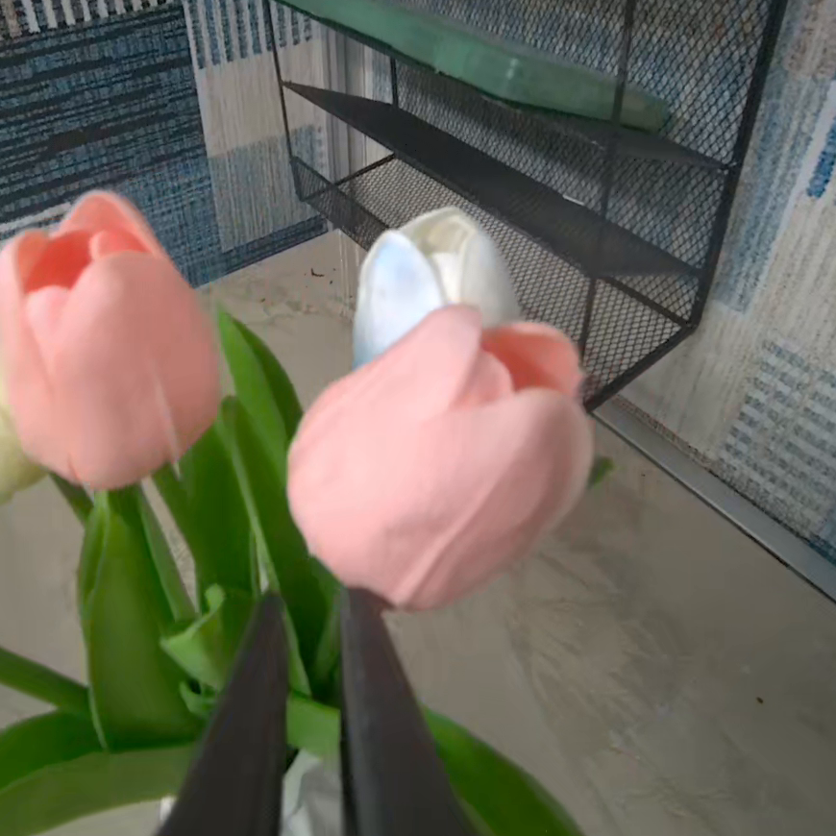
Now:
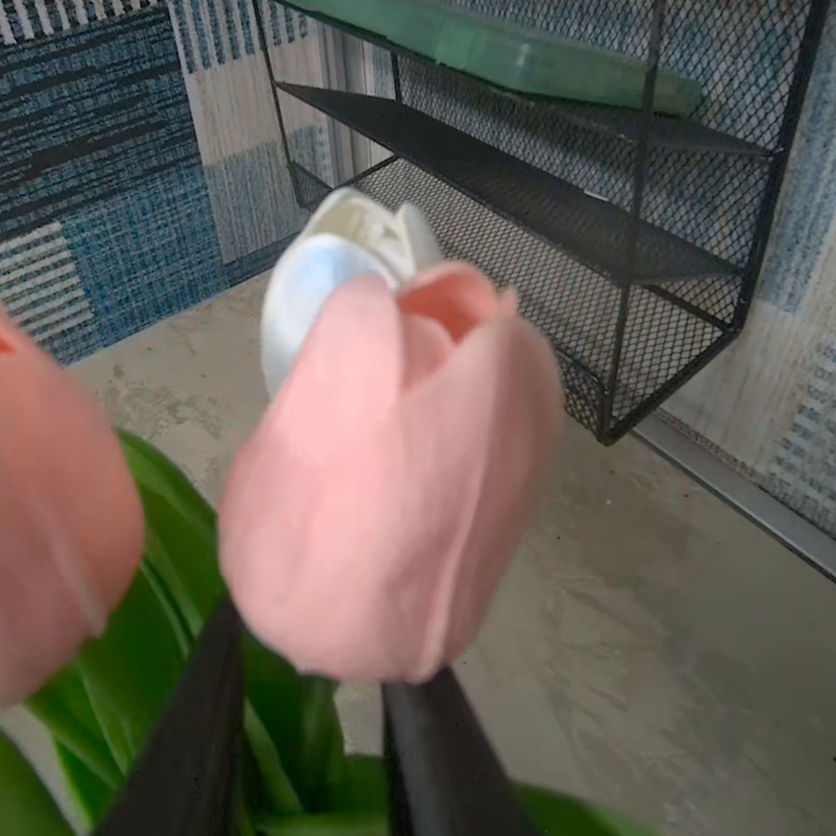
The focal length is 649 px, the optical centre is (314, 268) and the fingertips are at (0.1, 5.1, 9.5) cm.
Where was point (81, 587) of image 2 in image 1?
[168, 421]
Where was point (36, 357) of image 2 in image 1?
[159, 263]
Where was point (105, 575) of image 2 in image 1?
[183, 422]
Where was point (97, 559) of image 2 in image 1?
[179, 409]
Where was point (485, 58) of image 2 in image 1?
[479, 69]
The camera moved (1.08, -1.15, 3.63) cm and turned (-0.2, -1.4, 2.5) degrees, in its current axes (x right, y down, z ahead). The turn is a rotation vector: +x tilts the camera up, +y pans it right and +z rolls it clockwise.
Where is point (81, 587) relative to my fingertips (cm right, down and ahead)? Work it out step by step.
In image 1: (168, 421)
Lens distortion: small
Corrected for the turn = (168, 421) rotated by (0.2, 1.4, -2.5) degrees = (191, 424)
Shift in y = 424 - 587 = -163 px
Pixels from centre = 424 - 268 = 156 px
Depth = (focal length × move down - pixels from centre × move ahead) / shift = (649 × (-1.15) - 156 × 3.63) / (-163) = (-746.35 - 566.28) / (-163) = -1312.63 / (-163) = 8.1 cm
Right of the camera ≈ -2.9 cm
Down from the camera ≈ 3.7 cm
Offset = (right, down, depth) - fingertips = (-2.9, 3.7, 8.1) - (0.1, 5.1, 9.5) = (-3.0, -1.4, -1.4) cm
Between the fingers? no
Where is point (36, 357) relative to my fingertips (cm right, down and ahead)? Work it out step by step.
In image 1: (159, 263)
Lens distortion: small
Corrected for the turn = (159, 263) rotated by (0.2, 1.4, -2.5) degrees = (176, 267)
Shift in x = 176 - 36 = 140 px
Pixels from centre = 176 - 314 = -138 px
Depth = (focal length × move right - pixels from centre × move ahead) / shift = (649 × 1.08 - (-138) × 3.63) / 140 = (700.92 - (-500.94)) / 140 = 1201.86 / 140 = 8.6 cm
Right of the camera = (x - centre x) × depth / focal length = (36 - 314) × 8.6 / 649 = -3.7 cm
Down from the camera = (y - centre y) × depth / focal length = (357 - 268) × 8.6 / 649 = 1.2 cm
Offset = (right, down, depth) - fingertips = (-3.7, 1.2, 8.6) - (0.1, 5.1, 9.5) = (-3.8, -3.9, -0.9) cm
Between the fingers? no
